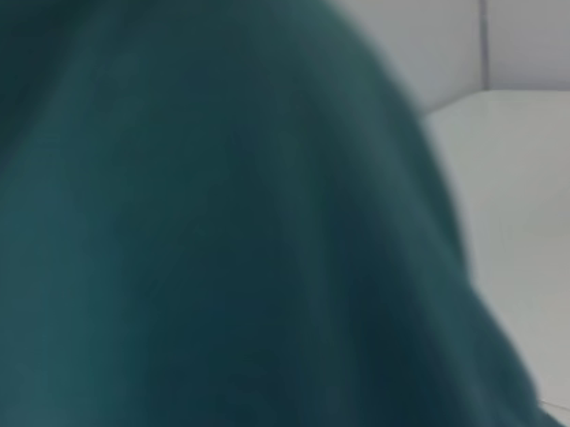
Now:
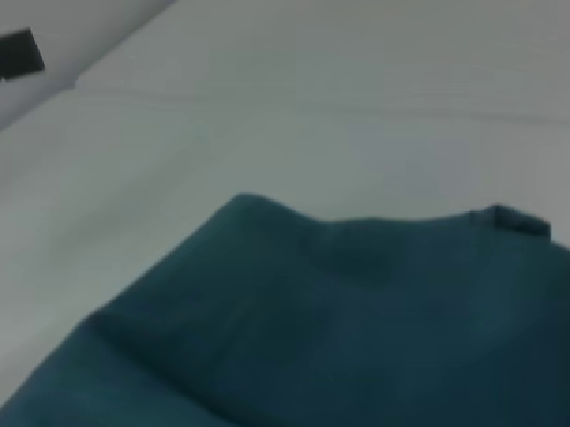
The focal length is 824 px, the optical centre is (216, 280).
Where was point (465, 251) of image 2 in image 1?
out of view
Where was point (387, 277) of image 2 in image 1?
out of view
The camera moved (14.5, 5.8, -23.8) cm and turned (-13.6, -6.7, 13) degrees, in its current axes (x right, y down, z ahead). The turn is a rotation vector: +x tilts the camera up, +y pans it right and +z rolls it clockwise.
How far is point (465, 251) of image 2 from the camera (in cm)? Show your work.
Match in image 1: out of view, so can't triangulate
Depth by eye ≈ 41.5 cm
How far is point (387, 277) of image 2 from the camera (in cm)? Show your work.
Match in image 1: out of view, so can't triangulate
Depth by eye ≈ 42.4 cm
